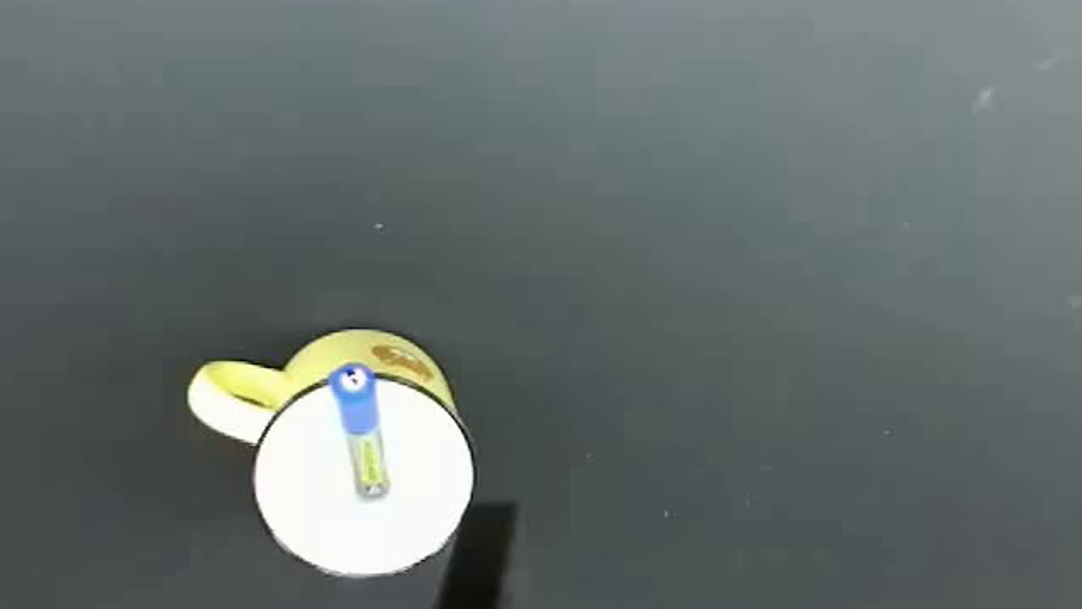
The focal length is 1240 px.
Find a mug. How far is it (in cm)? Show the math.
Position in the image: (363, 506)
Edge pixels: (255, 478), (463, 428)
Span in pixels = sqrt((463 - 255)**2 + (478 - 428)**2) = 214 px
True span ~ 9.1 cm
Depth = focal length * true span / span in pixels = 1240 * 9.1 / 214 = 52.7 cm
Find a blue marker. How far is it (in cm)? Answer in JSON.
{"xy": [356, 379], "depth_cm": 49.6}
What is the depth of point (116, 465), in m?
0.595
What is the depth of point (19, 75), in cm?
52.6
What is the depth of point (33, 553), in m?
0.602
